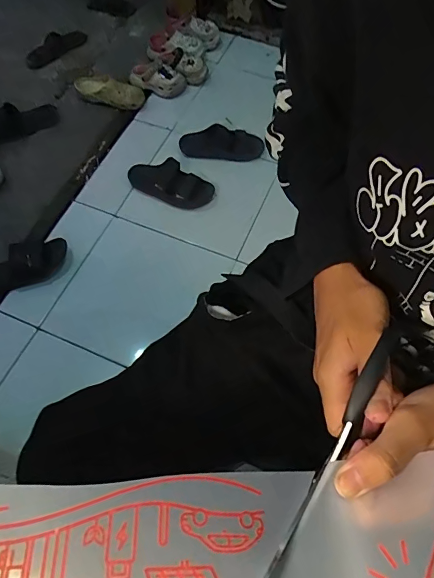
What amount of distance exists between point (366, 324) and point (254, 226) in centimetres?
97.0

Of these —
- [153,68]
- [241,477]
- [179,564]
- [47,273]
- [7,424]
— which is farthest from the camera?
[153,68]

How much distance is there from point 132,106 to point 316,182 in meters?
1.282

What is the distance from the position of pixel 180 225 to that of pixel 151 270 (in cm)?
18.1

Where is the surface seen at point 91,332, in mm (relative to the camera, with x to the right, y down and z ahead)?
(-381, 131, 1237)

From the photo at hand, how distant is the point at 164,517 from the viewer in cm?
22.7

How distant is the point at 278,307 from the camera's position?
40.8 centimetres

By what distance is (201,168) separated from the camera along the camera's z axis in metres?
1.277

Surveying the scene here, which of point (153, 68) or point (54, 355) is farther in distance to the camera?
point (153, 68)

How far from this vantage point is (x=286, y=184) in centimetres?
39.6

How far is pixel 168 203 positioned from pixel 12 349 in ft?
1.962

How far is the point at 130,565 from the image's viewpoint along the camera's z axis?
214mm

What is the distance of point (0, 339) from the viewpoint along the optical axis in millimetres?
1087

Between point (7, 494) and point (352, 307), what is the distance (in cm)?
24.4

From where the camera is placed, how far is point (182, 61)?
1.478 m

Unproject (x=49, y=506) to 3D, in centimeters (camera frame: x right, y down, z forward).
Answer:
(-9.4, 12.2, 22.9)

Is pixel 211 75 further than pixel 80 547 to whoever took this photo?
Yes

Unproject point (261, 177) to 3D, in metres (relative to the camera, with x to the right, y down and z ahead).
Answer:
(0.147, -0.373, 1.362)

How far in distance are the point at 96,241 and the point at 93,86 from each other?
668mm

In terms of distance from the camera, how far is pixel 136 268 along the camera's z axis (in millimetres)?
1320

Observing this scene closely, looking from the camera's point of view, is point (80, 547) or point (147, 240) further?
point (147, 240)

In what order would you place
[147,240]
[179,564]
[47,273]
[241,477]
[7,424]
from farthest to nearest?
[147,240], [47,273], [7,424], [241,477], [179,564]

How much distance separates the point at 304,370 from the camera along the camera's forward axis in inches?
16.56
